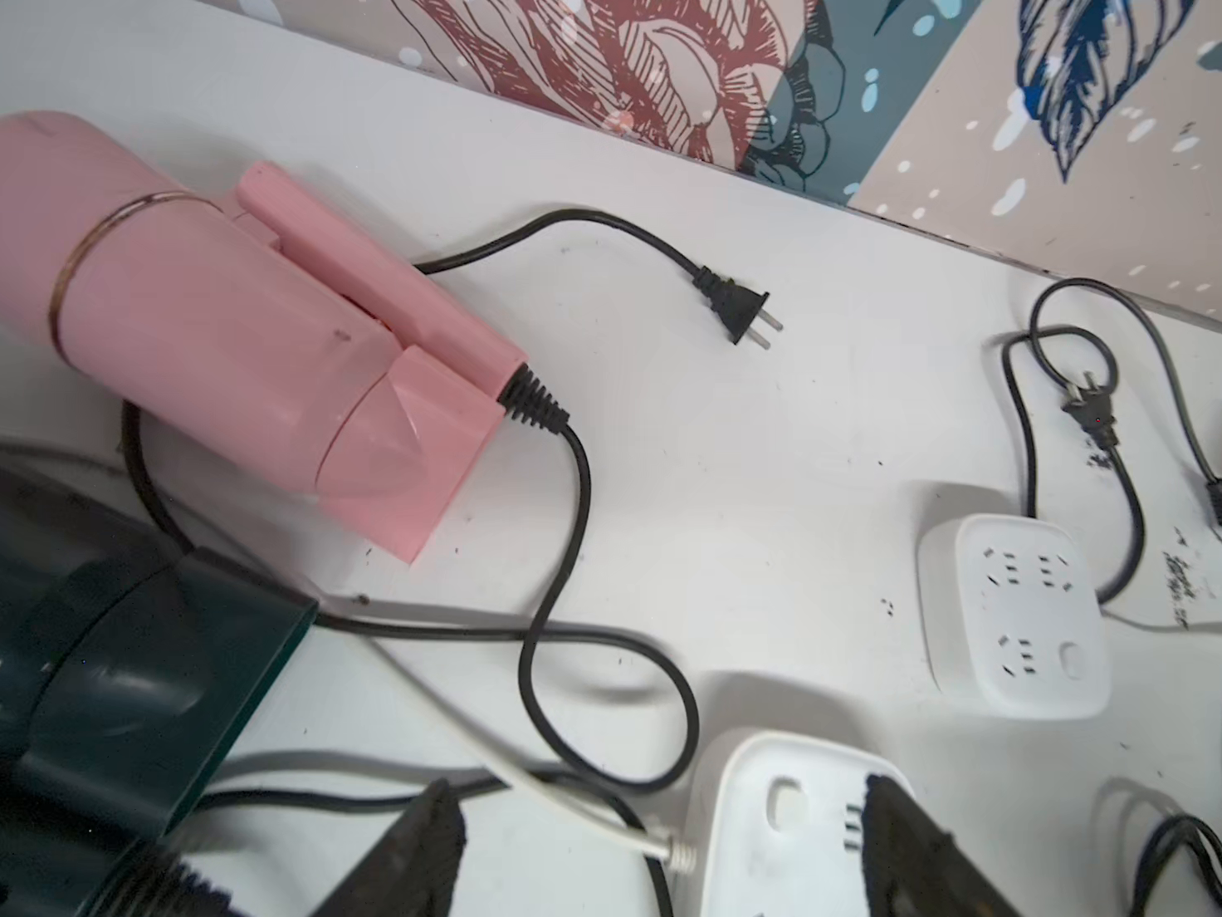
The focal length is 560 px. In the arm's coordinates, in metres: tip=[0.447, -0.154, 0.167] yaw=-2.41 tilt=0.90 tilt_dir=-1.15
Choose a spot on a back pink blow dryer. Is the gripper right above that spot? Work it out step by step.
Back pink blow dryer: at (238, 309)
Spot straight below the gripper: (525, 757)
Gap right in the image ≈ -0.109 m
Gap up in the image ≈ 0.123 m
Image right, in the arm's axes = (cos(yaw), sin(yaw)) = (cos(-2.41), sin(-2.41)) = (-0.744, -0.668)
Image up, in the arm's axes = (-sin(yaw), cos(yaw)) = (0.668, -0.744)
Move = gap right × image right + gap up × image up = -0.109 × (-0.744, -0.668) + 0.123 × (0.668, -0.744) = (0.163, -0.019) m
New position = tip + move = (0.447, -0.154) + (0.163, -0.019) = (0.610, -0.173) m
Distance to move = √(0.163² + (-0.019)²) = 0.164 m
Lined up (within 0.02 m)? 0.164 ≥ 0.02, so no
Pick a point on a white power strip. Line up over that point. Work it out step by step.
White power strip: at (1013, 625)
Spot straight below the gripper: (525, 757)
Gap right in the image ≈ 0.234 m
Gap up in the image ≈ 0.055 m
Image right, in the arm's axes = (cos(yaw), sin(yaw)) = (cos(-2.41), sin(-2.41)) = (-0.744, -0.668)
Image up, in the arm's axes = (-sin(yaw), cos(yaw)) = (0.668, -0.744)
Move = gap right × image right + gap up × image up = 0.234 × (-0.744, -0.668) + 0.055 × (0.668, -0.744) = (-0.137, -0.197) m
New position = tip + move = (0.447, -0.154) + (-0.137, -0.197) = (0.310, -0.351) m
Distance to move = √((-0.137)² + (-0.197)²) = 0.240 m
Lined up before moving (within 0.02 m)? 0.240 ≥ 0.02, so no
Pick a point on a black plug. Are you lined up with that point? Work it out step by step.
Black plug: at (736, 302)
Spot straight below the gripper: (525, 757)
Gap right in the image ≈ 0.088 m
Gap up in the image ≈ 0.206 m
Image right, in the arm's axes = (cos(yaw), sin(yaw)) = (cos(-2.41), sin(-2.41)) = (-0.744, -0.668)
Image up, in the arm's axes = (-sin(yaw), cos(yaw)) = (0.668, -0.744)
Move = gap right × image right + gap up × image up = 0.088 × (-0.744, -0.668) + 0.206 × (0.668, -0.744) = (0.072, -0.212) m
New position = tip + move = (0.447, -0.154) + (0.072, -0.212) = (0.519, -0.366) m
Distance to move = √(0.072² + (-0.212)²) = 0.224 m
Lined up (within 0.02 m)? 0.224 ≥ 0.02, so no
